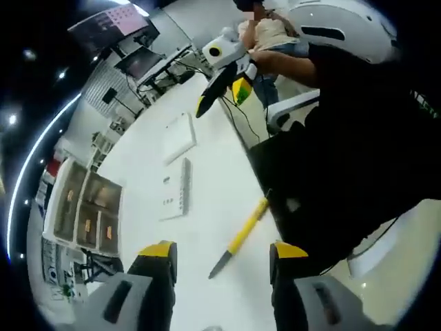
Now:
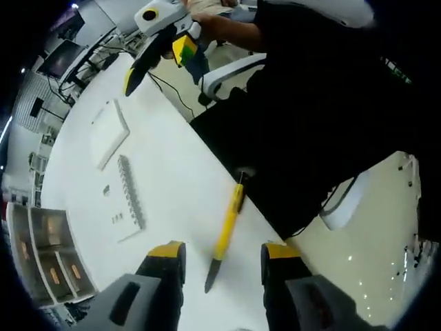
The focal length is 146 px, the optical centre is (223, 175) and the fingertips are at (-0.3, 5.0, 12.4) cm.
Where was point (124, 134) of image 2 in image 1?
[191, 144]
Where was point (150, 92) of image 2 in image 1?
[218, 116]
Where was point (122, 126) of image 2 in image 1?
[192, 137]
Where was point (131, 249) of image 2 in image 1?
[168, 228]
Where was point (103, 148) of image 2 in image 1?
[171, 149]
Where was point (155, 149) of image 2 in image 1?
[213, 161]
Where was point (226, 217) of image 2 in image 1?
[247, 221]
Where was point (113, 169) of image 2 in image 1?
[176, 167]
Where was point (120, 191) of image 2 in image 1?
[177, 183]
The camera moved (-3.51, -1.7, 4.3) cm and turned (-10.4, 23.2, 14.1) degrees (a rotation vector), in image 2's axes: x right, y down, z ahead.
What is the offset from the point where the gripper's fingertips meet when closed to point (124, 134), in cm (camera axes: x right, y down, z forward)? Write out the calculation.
Match in image 1: (191, 144)
Lens distortion: too large to triangulate
Estimated depth: about 18.5 cm
Right of the camera: about -15.7 cm
Down from the camera: about -6.4 cm
From the fingertips = (right, down, depth) - fingertips = (-15.7, -6.4, 18.5) - (-0.3, 5.0, 12.4) = (-15.4, -11.4, 6.1) cm
Would closing now pinch that exact spot? no
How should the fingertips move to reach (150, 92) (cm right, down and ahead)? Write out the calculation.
Match in image 1: (218, 116)
Lens distortion: too large to triangulate
Estimated depth: about 20.1 cm
Right of the camera: about -12.7 cm
Down from the camera: about -14.4 cm
From the fingertips = (right, down, depth) - fingertips = (-12.7, -14.4, 20.1) - (-0.3, 5.0, 12.4) = (-12.4, -19.4, 7.7) cm
Would closing now pinch that exact spot? no
